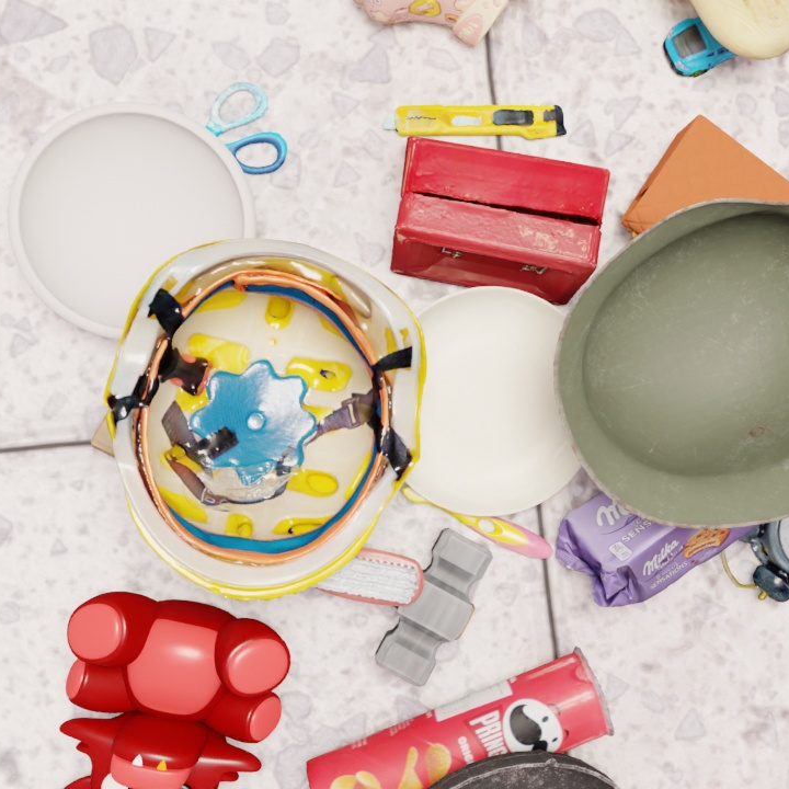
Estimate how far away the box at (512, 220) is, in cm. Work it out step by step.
Endpoints: (398, 206), (600, 240)
Real span ≈ 15.9 cm
Span in pixels = √((600 − 398)² + (240 − 206)²) = 205 px
Focal length ≈ 1010 px
Depth = focal length × real span ÷ span in pixels = 1010 × 15.9 ÷ 205 = 78.3 cm
